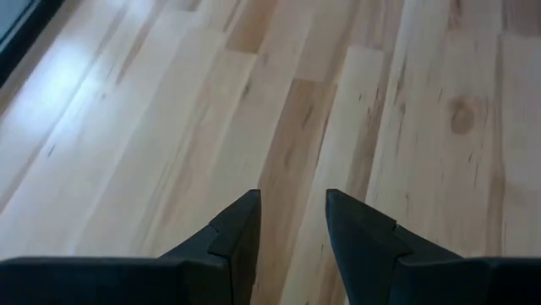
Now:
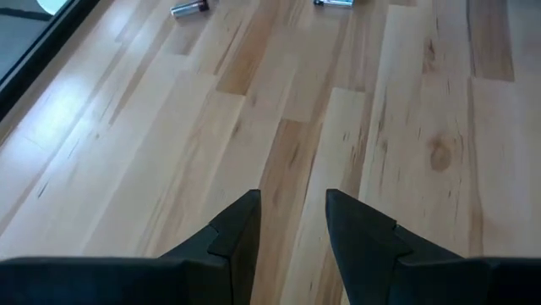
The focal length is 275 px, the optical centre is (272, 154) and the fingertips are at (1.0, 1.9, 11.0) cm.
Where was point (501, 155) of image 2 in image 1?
[530, 117]
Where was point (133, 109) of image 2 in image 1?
[139, 70]
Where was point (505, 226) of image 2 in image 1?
[529, 192]
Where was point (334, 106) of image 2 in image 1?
[350, 66]
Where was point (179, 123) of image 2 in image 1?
[187, 82]
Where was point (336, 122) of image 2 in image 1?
[351, 82]
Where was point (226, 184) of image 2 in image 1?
[236, 146]
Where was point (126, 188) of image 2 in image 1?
[134, 150]
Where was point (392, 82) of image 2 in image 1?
[414, 40]
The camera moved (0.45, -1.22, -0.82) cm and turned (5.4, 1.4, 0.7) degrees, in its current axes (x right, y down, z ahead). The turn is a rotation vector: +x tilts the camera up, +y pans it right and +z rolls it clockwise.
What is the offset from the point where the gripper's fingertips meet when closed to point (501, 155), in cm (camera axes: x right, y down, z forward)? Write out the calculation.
Same point in image 1: (530, 117)
Lens distortion: small
With the camera's turn undone = (530, 117) rotated by (-5.4, -1.4, -0.7) degrees = (515, 141)
Parallax in x = 515 − 501 = 14 px
Pixels from centre = 515 − 272 = 243 px
Depth = (focal length × move right − pixels from centre × move ahead) / parallax = (275 × 0.45 − 243 × (-0.82)) / 14 = (123.75 − (-199.26)) / 14 = 323.01 / 14 = 23.1 cm
Right of the camera ≈ 19.6 cm
Down from the camera ≈ 0.0 cm
From the fingertips = (right, down, depth) − fingertips = (19.6, 0.0, 23.1) − (1.0, 1.9, 11.0) = (18.6, -1.9, 12.1) cm
Would the fingertips close on that exact spot? no
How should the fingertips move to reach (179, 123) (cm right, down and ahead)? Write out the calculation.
Same point in image 1: (187, 82)
Lens distortion: small
With the camera's turn undone = (187, 82) rotated by (-5.4, -1.4, -0.7) degrees = (181, 110)
Parallax in y = 110 − 123 = -13 px
Pixels from centre = 110 − 154 = -44 px
Depth = (focal length × move down − pixels from centre × move ahead) / parallax = (275 × (-1.22) − (-44) × (-0.82)) / (-13) = (-335.5 − 36.08) / (-13) = -371.58 / (-13) = 28.6 cm
Right of the camera = (x − centre x) × depth / focal length = (179 − 272) × 28.6 / 275 = -9.7 cm
Down from the camera = (y − centre y) × depth / focal length = (123 − 154) × 28.6 / 275 = -3.2 cm
From the fingertips = (right, down, depth) − fingertips = (-9.7, -3.2, 28.6) − (1.0, 1.9, 11.0) = (-10.7, -5.1, 17.6) cm
Would the fingertips close on that exact spot? no
